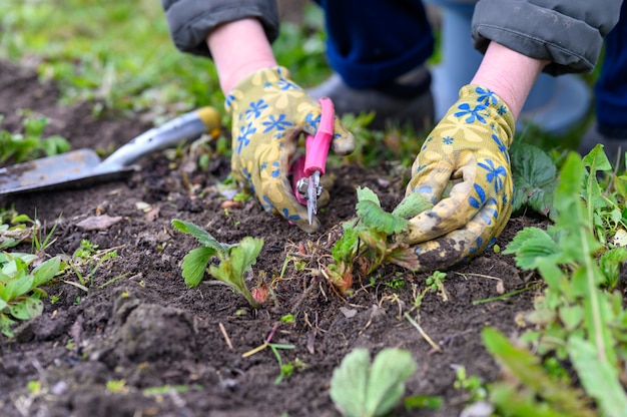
the yellow gardening glove at column 469, row 177 est. width (metres): 0.095
the clod of dirt at column 149, row 336 longest visible dimension (metres): 0.086
farther one between the clod of dirt at column 149, row 336 and the pruning shear: pruning shear
farther item, the green leaf at column 534, row 374 vs the yellow gardening glove at column 469, row 177: yellow gardening glove
